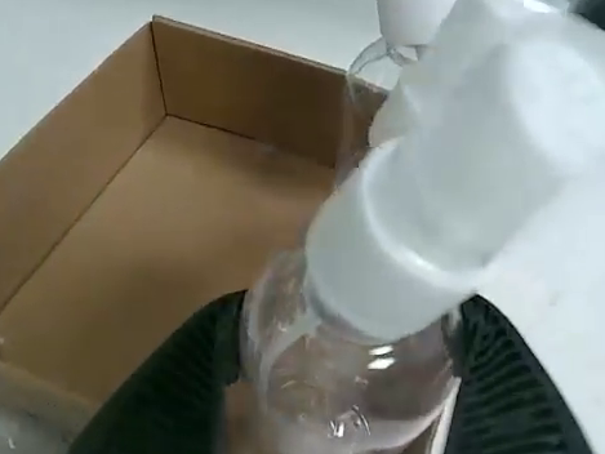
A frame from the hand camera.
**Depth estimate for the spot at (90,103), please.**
about 23.5 centimetres

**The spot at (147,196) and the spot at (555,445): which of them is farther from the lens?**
the spot at (147,196)

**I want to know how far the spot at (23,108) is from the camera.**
about 30.4 centimetres

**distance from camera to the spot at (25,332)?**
about 22.3 centimetres

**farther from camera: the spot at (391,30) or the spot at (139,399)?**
the spot at (391,30)

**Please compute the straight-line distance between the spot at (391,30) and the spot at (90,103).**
about 13.4 centimetres

